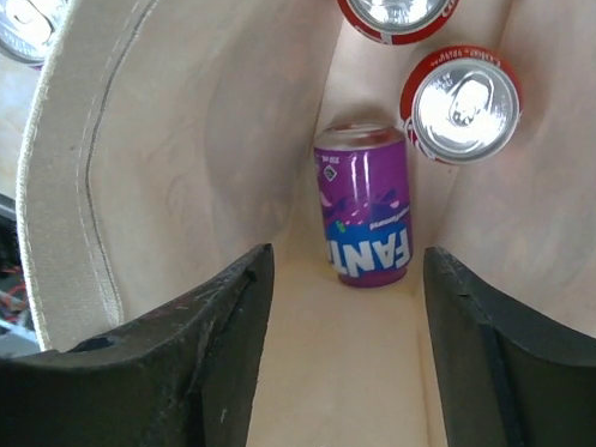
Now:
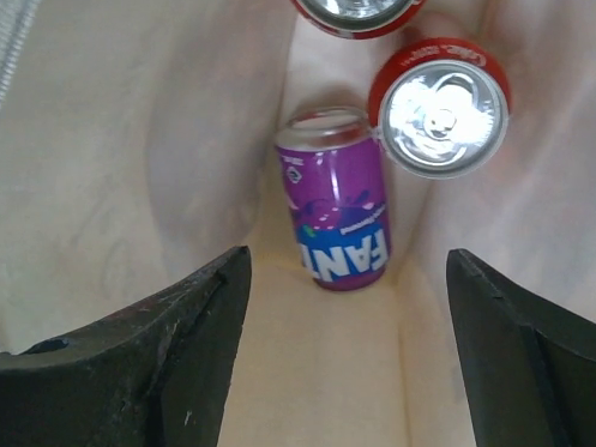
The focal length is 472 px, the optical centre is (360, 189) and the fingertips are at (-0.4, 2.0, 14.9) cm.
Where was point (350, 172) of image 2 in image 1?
[380, 172]
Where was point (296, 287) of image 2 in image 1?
[324, 282]
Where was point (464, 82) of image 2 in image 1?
[483, 78]
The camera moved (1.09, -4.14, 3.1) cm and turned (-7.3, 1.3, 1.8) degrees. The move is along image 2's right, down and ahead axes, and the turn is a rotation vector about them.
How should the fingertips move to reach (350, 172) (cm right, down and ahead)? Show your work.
In image 1: (380, 172)
Lens distortion: small
With the camera's turn undone = (380, 172) rotated by (7.3, -1.3, -1.8) degrees = (368, 111)
Disparity in y = 111 - 172 = -61 px
Pixels from centre = 111 - 189 = -78 px
Depth = (focal length · move down - pixels from centre · move ahead) / disparity = (472 · (-4.14) - (-78) · 3.1) / (-61) = (-1954.08 - (-241.8)) / (-61) = -1712.28 / (-61) = 28.1 cm
Right of the camera = (x - centre x) · depth / focal length = (350 - 360) · 28.1 / 472 = -0.6 cm
Down from the camera = (y - centre y) · depth / focal length = (172 - 189) · 28.1 / 472 = -1.0 cm
Offset = (right, down, depth) - fingertips = (-0.6, -1.0, 28.1) - (-0.4, 2.0, 14.9) = (-0.2, -3.0, 13.2) cm
Between the fingers? no
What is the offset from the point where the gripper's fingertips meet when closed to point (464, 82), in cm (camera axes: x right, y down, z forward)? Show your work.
In image 1: (483, 78)
Lens distortion: small
With the camera's turn undone = (483, 78) rotated by (7.3, -1.3, -1.8) degrees = (472, 9)
Disparity in y = 9 - 82 = -73 px
Pixels from centre = 9 - 189 = -180 px
Depth = (focal length · move down - pixels from centre · move ahead) / disparity = (472 · (-4.14) - (-180) · 3.1) / (-73) = (-1954.08 - (-558)) / (-73) = -1396.08 / (-73) = 19.1 cm
Right of the camera = (x - centre x) · depth / focal length = (464 - 360) · 19.1 / 472 = 4.2 cm
Down from the camera = (y - centre y) · depth / focal length = (82 - 189) · 19.1 / 472 = -4.3 cm
Offset = (right, down, depth) - fingertips = (4.2, -4.3, 19.1) - (-0.4, 2.0, 14.9) = (4.6, -6.3, 4.2) cm
Between the fingers? no
